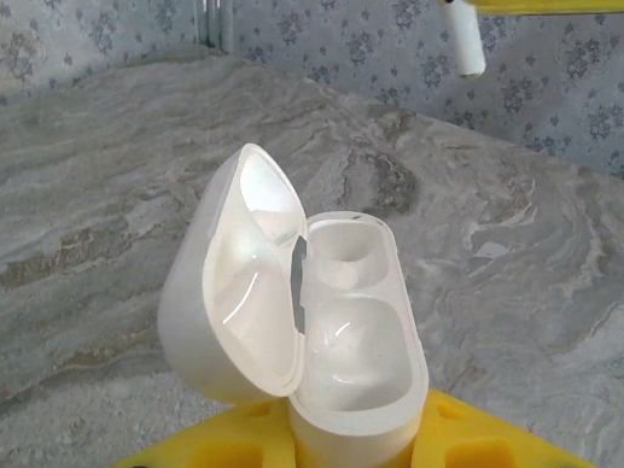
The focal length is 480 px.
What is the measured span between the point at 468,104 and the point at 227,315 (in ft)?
2.17

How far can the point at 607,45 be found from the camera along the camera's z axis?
0.54 meters

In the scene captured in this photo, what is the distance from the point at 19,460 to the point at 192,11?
2.211 ft

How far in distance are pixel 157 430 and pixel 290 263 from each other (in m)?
0.22

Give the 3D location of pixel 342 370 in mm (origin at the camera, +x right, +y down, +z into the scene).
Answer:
(5, 22, 74)

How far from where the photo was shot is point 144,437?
0.838 ft

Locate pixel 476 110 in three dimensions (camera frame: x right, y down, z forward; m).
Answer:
(0.231, -0.174, 0.653)

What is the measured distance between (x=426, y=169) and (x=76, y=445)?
15.53 inches

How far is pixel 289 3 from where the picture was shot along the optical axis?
2.311 ft

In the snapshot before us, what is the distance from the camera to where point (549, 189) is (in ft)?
1.63

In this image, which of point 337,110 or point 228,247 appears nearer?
point 228,247

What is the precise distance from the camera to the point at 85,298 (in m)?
0.33

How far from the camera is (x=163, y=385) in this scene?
0.28 m

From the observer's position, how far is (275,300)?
2.97 inches

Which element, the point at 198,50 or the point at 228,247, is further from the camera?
the point at 198,50

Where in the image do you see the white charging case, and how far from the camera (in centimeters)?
(351,351), 7.7 centimeters

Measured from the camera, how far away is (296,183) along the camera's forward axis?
45.4cm

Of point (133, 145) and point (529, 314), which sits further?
point (133, 145)
